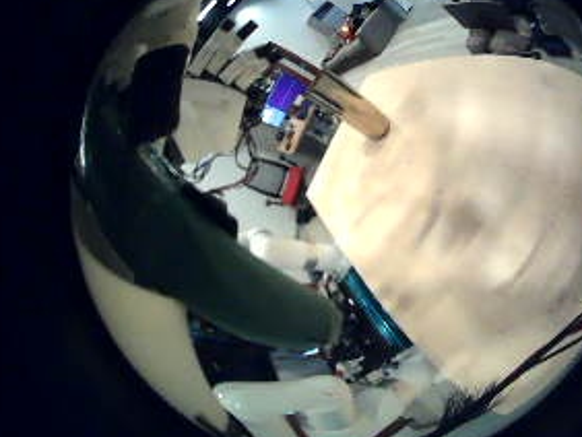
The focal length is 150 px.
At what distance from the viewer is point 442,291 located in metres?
0.197

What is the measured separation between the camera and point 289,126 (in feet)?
5.845

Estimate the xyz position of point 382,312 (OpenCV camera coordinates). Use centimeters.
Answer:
(23.7, 29.2, 37.3)

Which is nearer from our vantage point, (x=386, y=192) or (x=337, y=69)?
(x=386, y=192)

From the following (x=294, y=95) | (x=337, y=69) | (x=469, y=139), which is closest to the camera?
(x=469, y=139)

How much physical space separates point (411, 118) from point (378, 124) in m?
0.108

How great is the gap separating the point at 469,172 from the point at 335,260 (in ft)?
1.565

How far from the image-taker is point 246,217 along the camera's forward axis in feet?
7.606

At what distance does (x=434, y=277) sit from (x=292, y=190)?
1.670m

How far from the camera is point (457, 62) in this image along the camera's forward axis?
0.363ft

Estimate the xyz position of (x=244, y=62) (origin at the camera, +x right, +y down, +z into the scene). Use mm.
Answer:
(-82, -188, 142)

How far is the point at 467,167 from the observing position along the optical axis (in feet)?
0.525

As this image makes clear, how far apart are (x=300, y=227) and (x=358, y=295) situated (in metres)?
2.047

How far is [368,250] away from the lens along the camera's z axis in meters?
0.403

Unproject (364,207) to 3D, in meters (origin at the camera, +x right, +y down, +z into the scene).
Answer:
(0.223, -0.030, 0.442)

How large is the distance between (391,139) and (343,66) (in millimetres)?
3463

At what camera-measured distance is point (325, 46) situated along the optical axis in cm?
241.4

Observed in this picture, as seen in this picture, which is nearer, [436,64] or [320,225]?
[436,64]

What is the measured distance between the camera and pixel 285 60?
2.767 meters

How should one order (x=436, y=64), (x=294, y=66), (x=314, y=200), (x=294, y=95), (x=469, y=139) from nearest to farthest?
(x=469, y=139) < (x=436, y=64) < (x=314, y=200) < (x=294, y=95) < (x=294, y=66)

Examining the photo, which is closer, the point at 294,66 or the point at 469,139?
the point at 469,139

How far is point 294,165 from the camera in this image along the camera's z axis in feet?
6.259

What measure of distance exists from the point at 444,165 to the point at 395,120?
257 millimetres
